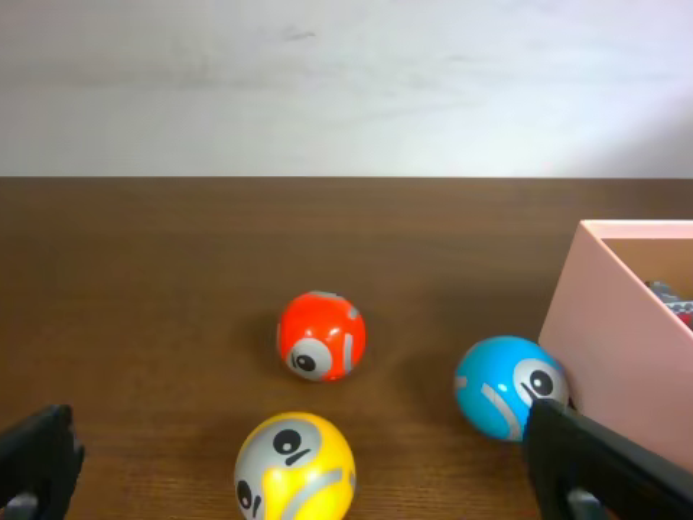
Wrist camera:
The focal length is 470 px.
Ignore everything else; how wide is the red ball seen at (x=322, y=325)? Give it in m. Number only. 0.055
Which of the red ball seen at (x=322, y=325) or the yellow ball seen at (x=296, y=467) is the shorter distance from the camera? yellow ball
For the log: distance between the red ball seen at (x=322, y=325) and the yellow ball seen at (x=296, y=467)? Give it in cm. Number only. 10.2
